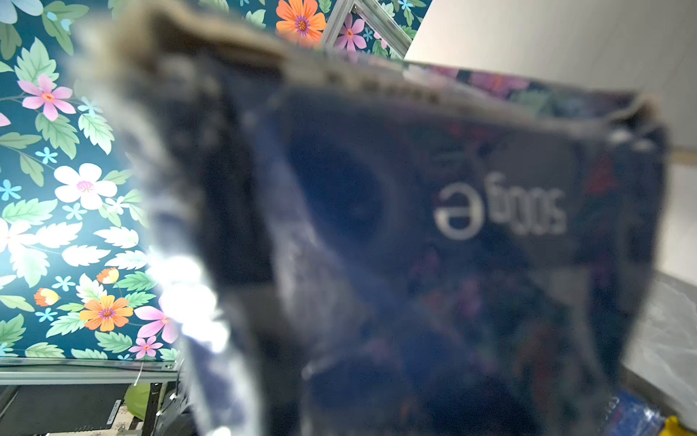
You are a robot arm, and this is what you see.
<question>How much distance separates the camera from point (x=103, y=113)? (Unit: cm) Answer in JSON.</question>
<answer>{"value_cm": 49.2}</answer>
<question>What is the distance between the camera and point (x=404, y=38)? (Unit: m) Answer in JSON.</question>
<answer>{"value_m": 0.698}</answer>
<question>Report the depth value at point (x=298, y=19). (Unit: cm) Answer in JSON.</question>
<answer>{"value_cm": 61.7}</answer>
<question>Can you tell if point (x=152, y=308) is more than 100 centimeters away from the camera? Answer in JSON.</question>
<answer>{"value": false}</answer>
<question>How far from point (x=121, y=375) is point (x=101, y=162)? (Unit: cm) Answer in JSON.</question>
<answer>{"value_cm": 49.0}</answer>
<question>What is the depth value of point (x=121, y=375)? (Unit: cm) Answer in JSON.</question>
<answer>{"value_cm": 61.0}</answer>
